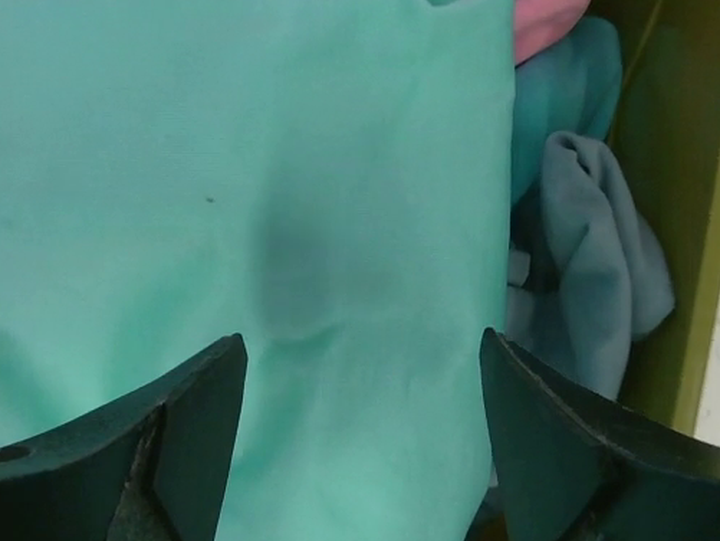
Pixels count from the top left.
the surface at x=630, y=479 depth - 7cm
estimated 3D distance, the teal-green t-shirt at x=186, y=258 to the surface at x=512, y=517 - 12cm
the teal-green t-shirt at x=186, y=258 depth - 18cm
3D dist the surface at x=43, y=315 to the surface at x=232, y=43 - 11cm
